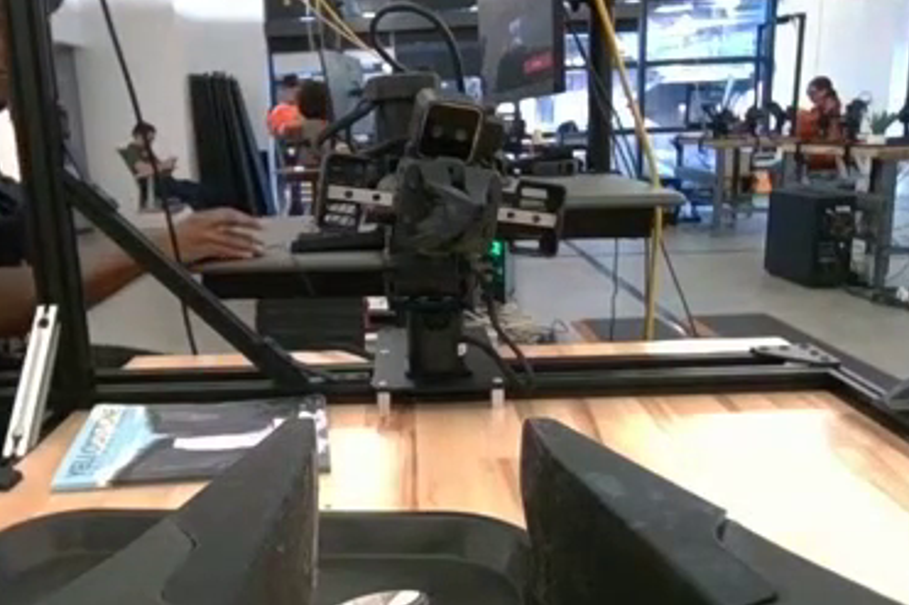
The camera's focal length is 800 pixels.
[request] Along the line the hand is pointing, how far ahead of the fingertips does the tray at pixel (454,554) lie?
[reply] 12.4 in
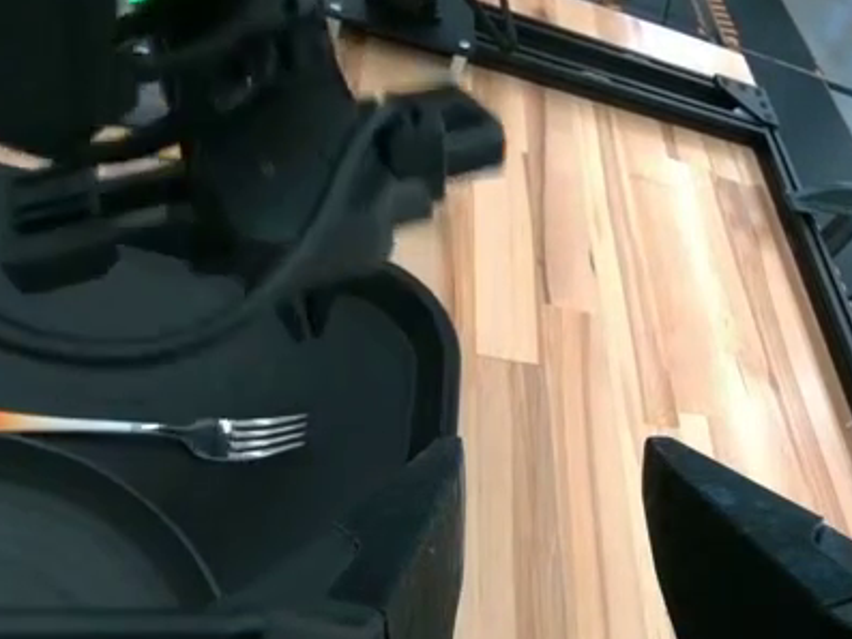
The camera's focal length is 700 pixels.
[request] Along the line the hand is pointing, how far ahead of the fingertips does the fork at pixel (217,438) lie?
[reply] 8.4 in
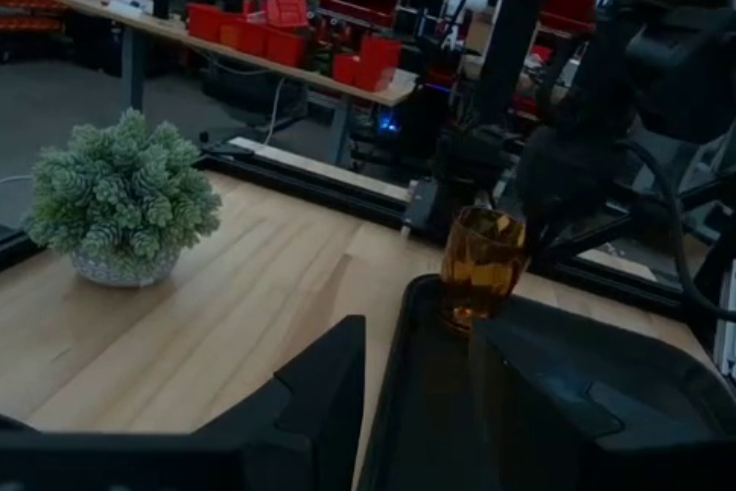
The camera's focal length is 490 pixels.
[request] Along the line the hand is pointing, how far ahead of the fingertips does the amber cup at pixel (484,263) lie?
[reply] 13.6 in
